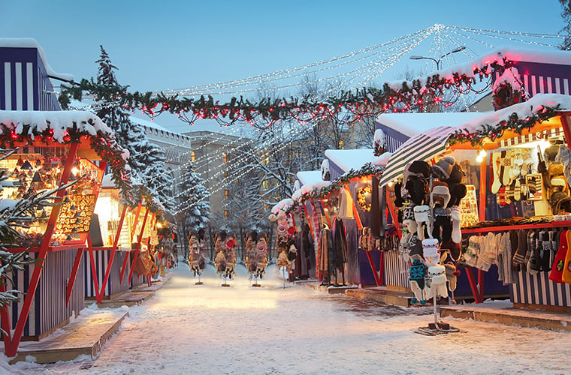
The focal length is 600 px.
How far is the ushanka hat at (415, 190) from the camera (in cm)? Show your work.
Endpoints: (415, 176), (415, 205)
True span ≈ 40.8 cm
Span in pixels = 205 - 176 = 29 px
Distance from the camera = focal length · true span / span in pixels = 600 · 40.8 / 29 = 844.1 cm
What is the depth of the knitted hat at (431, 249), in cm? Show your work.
Endpoints: (430, 238), (433, 264)
True span ≈ 35.7 cm
Span in pixels = √((433 - 430)² + (264 - 238)²) = 26 px
Distance from the camera = focal length · true span / span in pixels = 600 · 35.7 / 26 = 823.8 cm
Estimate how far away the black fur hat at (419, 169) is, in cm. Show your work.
Endpoints: (408, 168), (429, 176)
True span ≈ 32.5 cm
Span in pixels = √((429 - 408)² + (176 - 168)²) = 22 px
Distance from the camera = focal length · true span / span in pixels = 600 · 32.5 / 22 = 886.4 cm
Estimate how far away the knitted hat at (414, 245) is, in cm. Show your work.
Endpoints: (413, 233), (415, 255)
True span ≈ 31.5 cm
Span in pixels = √((415 - 413)² + (255 - 233)²) = 22 px
Distance from the camera = focal length · true span / span in pixels = 600 · 31.5 / 22 = 859.1 cm
